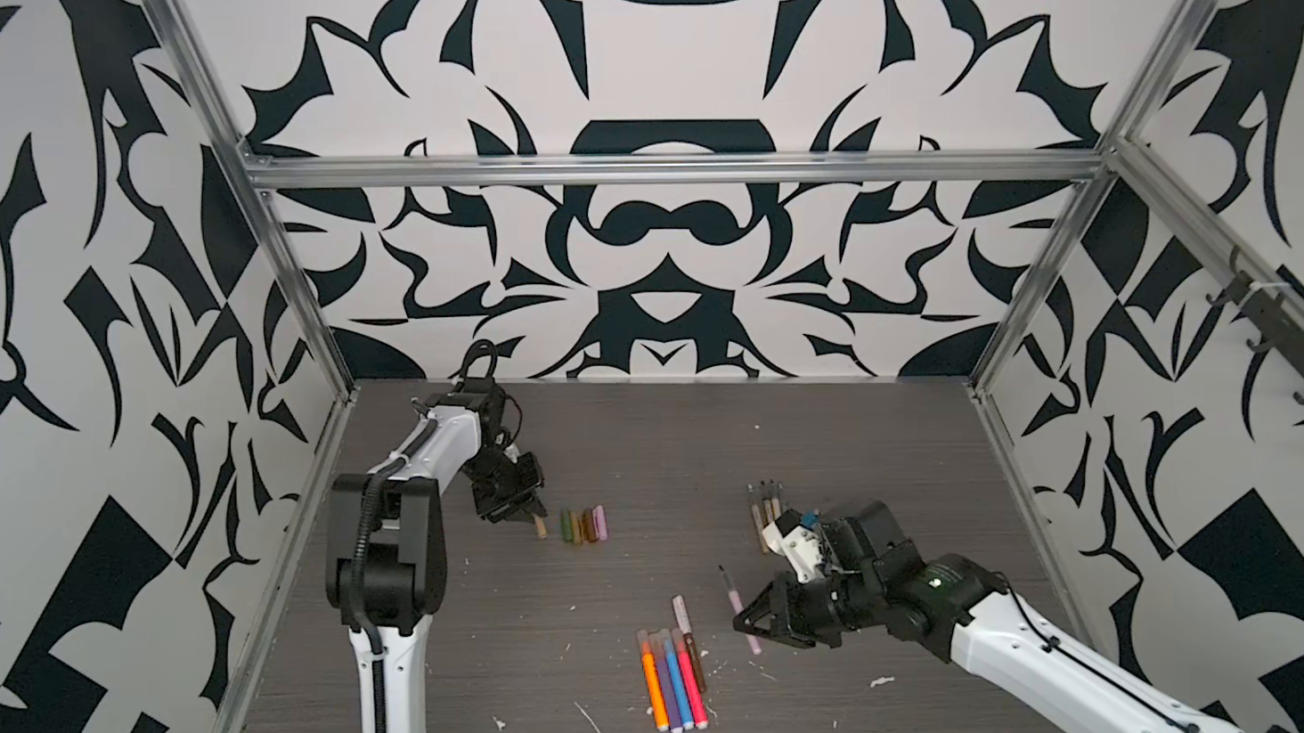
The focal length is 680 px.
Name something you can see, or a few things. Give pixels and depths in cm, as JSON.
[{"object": "aluminium frame crossbar", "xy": [550, 168], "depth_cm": 97.2}]
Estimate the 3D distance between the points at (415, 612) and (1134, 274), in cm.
99.3
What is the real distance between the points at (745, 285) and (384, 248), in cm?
58.5
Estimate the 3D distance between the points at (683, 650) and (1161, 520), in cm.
63.4
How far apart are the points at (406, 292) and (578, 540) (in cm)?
51.1
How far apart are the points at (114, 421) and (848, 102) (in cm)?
97.2
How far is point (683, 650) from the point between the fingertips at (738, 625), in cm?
15.2
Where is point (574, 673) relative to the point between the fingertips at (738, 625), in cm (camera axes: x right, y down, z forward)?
-19.9, 9.4, 11.8
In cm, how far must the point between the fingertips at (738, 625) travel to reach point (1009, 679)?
30.5
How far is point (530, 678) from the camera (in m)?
0.891
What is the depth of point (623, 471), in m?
1.108
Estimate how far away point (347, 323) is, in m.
1.172
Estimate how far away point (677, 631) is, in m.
0.921
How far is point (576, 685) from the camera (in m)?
0.894
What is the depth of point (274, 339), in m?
1.063
